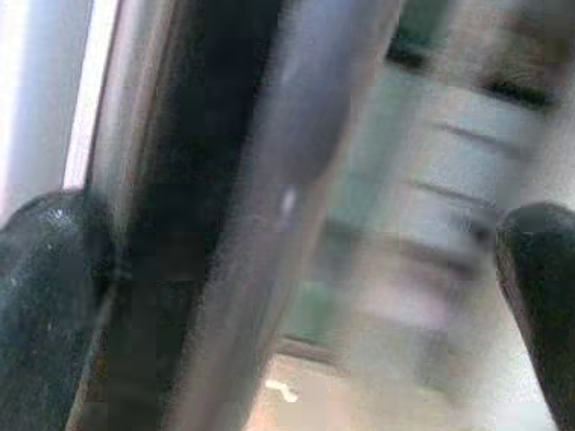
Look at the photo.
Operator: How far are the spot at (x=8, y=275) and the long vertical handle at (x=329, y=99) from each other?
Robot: approximately 44 millimeters
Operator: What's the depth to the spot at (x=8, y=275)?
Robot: approximately 68 millimeters
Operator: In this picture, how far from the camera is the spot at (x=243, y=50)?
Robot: approximately 79 millimeters
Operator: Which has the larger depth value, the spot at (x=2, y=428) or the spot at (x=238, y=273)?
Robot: the spot at (x=238, y=273)
